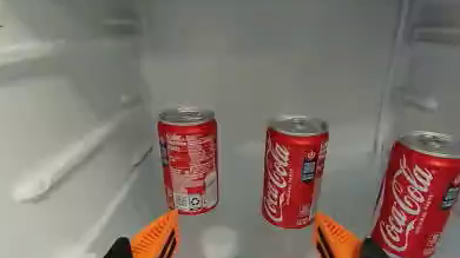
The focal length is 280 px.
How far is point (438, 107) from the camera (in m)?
0.346
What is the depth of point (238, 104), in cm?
44.3
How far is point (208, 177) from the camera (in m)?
0.287
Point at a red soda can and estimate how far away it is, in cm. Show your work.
Pixel: (185, 129)
Edge pixels: (162, 161), (217, 159)
Apparent size = √((217 − 162)² + (161 − 159)²) = 55 px
True size ≈ 5.4 cm
Distance = focal length × true size / apparent size = 280 × 5.4 / 55 = 27.5 cm
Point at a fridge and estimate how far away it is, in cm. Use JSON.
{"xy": [37, 14], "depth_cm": 20.2}
